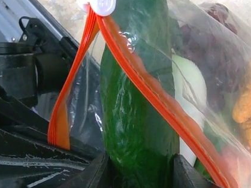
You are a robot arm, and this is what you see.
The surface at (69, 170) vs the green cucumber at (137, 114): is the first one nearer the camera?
No
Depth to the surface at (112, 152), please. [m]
0.120 m
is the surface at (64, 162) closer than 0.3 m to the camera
Yes
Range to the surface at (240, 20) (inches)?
11.4 in
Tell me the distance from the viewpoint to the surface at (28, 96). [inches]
13.3 in
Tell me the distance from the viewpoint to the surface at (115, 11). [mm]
113 mm
